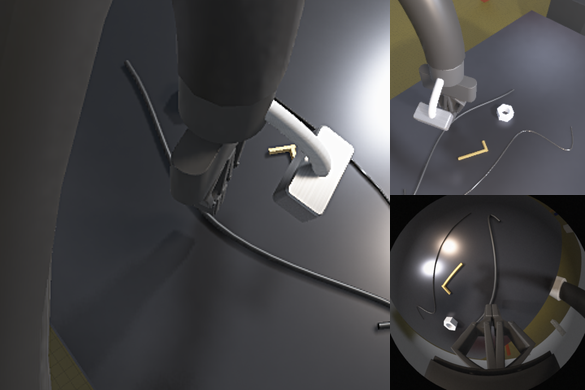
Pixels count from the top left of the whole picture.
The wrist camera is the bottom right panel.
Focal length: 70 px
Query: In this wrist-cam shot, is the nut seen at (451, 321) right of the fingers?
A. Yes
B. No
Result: B
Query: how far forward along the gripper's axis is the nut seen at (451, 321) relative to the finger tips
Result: 0.4 in
